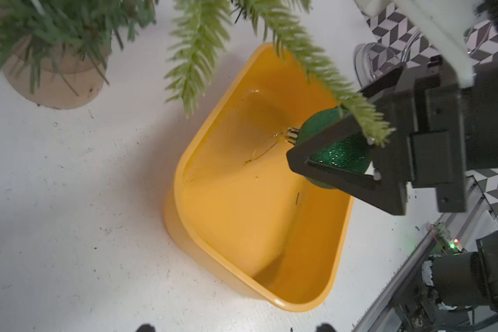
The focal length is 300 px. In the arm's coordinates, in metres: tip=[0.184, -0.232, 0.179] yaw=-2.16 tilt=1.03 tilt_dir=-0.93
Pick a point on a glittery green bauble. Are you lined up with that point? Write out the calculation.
Glittery green bauble: pixel (348, 154)
Going straight down, the gripper lands at: (106, 322)
Error right in the image ≈ 0.115 m
Error up in the image ≈ 0.094 m
Image right, in the arm's axes = (cos(yaw), sin(yaw)) = (cos(-2.16), sin(-2.16)) = (-0.556, -0.831)
Image up, in the arm's axes = (-sin(yaw), cos(yaw)) = (0.831, -0.556)
Move = error right × image right + error up × image up = 0.115 × (-0.556, -0.831) + 0.094 × (0.831, -0.556) = (0.014, -0.148) m
Target = tip + move = (0.184, -0.232) + (0.014, -0.148) = (0.198, -0.380) m
Length of the move = √(0.014² + (-0.148)²) = 0.149 m
Lined up (within 0.02 m)? 0.149 ≥ 0.02, so no
